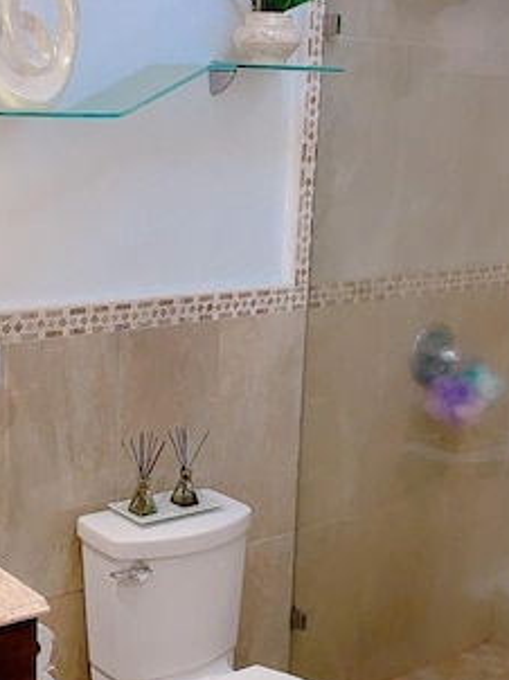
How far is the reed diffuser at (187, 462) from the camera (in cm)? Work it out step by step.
Endpoints: (187, 429), (176, 506)
Real span ≈ 17.6 cm
Span in the image = √((187 − 176)² + (506 − 429)²) = 78 px
Focal length ≈ 1140 px
Depth = focal length × real span ÷ span in the image = 1140 × 17.6 ÷ 78 = 257.2 cm
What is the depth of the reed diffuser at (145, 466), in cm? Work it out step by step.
Endpoints: (148, 432), (136, 516)
Real span ≈ 18.6 cm
Span in the image = √((148 − 136)² + (516 − 432)²) = 85 px
Depth = focal length × real span ÷ span in the image = 1140 × 18.6 ÷ 85 = 249.5 cm
